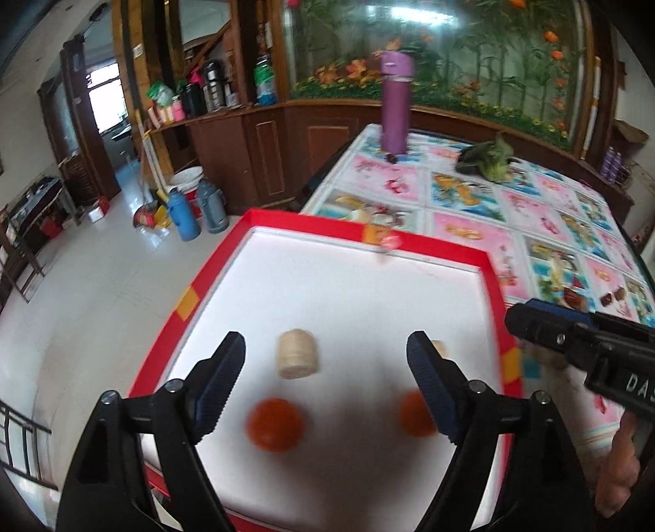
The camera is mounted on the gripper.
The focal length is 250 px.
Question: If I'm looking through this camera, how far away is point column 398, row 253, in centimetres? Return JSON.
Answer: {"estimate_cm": 25.1}

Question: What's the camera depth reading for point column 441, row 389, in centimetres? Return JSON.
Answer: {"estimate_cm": 7.4}

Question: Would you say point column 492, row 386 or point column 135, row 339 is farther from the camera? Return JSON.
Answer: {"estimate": "point column 135, row 339"}

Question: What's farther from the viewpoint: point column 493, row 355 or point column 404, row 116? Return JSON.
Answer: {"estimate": "point column 404, row 116"}

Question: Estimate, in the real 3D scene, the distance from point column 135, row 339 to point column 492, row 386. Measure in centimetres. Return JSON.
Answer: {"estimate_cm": 142.0}

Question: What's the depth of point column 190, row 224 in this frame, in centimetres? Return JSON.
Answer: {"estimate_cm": 145.4}

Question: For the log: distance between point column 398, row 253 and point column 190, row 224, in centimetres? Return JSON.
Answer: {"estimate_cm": 155.9}

